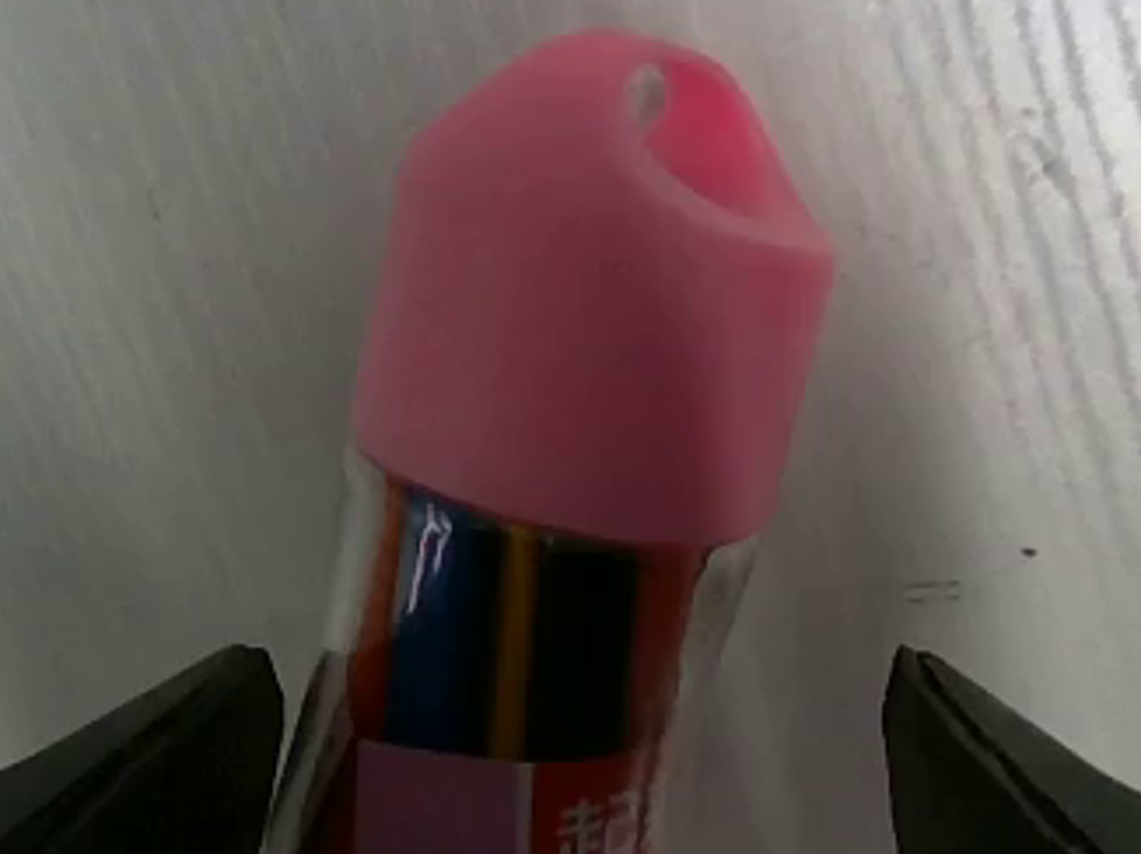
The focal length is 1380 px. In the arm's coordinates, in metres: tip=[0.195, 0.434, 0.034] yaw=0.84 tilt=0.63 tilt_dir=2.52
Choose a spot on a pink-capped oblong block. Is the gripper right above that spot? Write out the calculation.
Pink-capped oblong block: at (533, 722)
Where the gripper would land: (580, 684)
Gap right in the image ≈ -0.001 m
Gap up in the image ≈ 0.007 m (measured in the arm's xy plane; from this camera angle, the point appears below the landing spot)
Image right, in the arm's axes = (cos(yaw), sin(yaw)) = (cos(0.84), sin(0.84)) = (0.667, 0.745)
Image up, in the arm's axes = (-sin(yaw), cos(yaw)) = (-0.745, 0.667)
Move = gap right · image right + gap up · image up = -0.001 · (0.667, 0.745) + 0.007 · (-0.745, 0.667) = (-0.006, 0.004) m
New position = tip + move = (0.195, 0.434) + (-0.006, 0.004) = (0.189, 0.438) m
Length of the move = √((-0.006)² + 0.004²) = 0.007 m
Lined up (within 0.02 m)? 0.007 < 0.02, so yes
